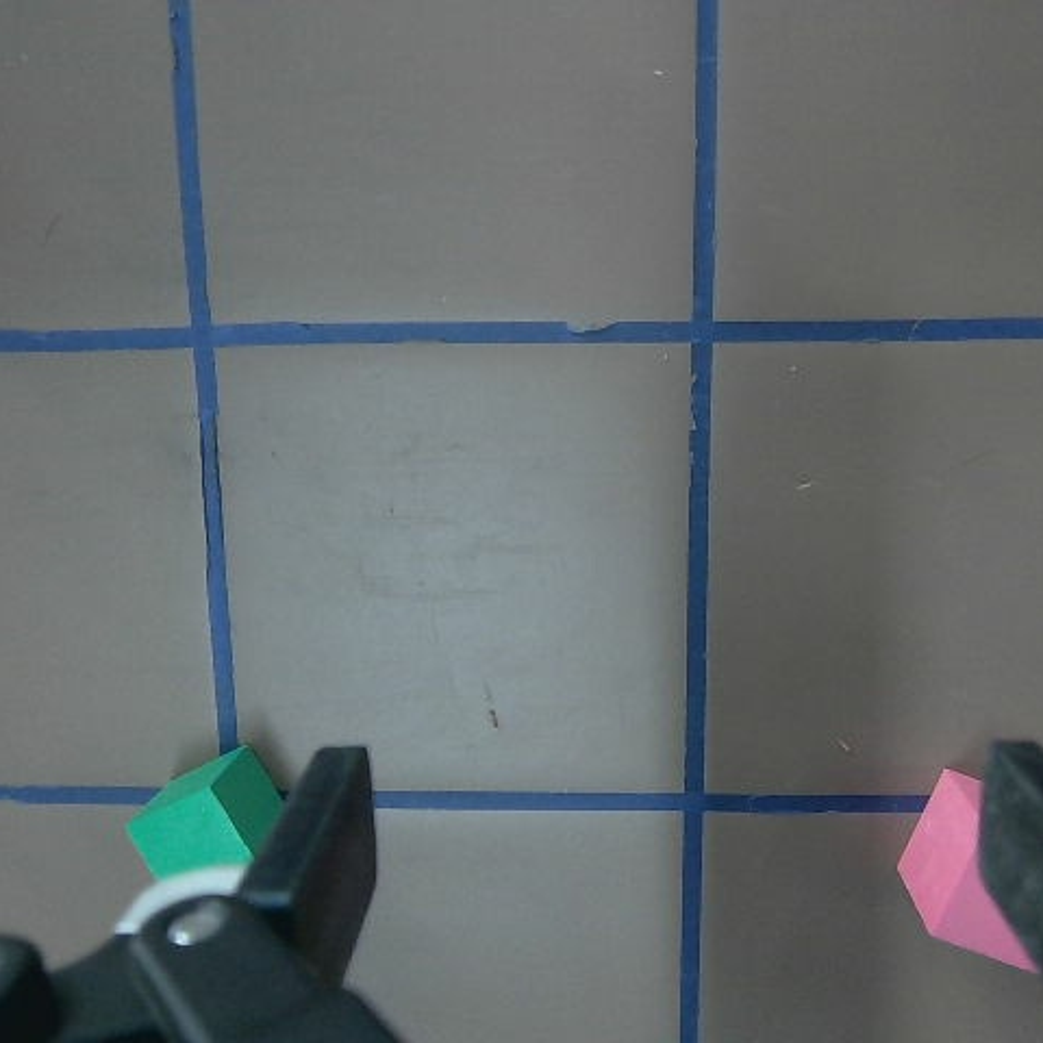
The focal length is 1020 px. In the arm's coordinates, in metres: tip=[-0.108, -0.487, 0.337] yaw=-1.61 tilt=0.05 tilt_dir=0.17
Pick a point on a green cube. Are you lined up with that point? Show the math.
Green cube: pixel (216, 815)
Spot straight below the gripper: (650, 491)
Error right in the picture ≈ -0.204 m
Error up in the picture ≈ -0.146 m
Picture right, in the arm's axes = (cos(yaw), sin(yaw)) = (cos(-1.61), sin(-1.61)) = (-0.039, -0.999)
Picture up, in the arm's axes = (-sin(yaw), cos(yaw)) = (0.999, -0.039)
Move = error right × picture right + error up × picture up = -0.204 × (-0.039, -0.999) + (-0.146) × (0.999, -0.039) = (-0.138, 0.209) m
Target = tip + move = (-0.108, -0.487) + (-0.138, 0.209) = (-0.246, -0.278) m
Distance to move = √((-0.138)² + 0.209²) = 0.250 m
Lined up (within 0.02 m)? 0.250 ≥ 0.02, so no
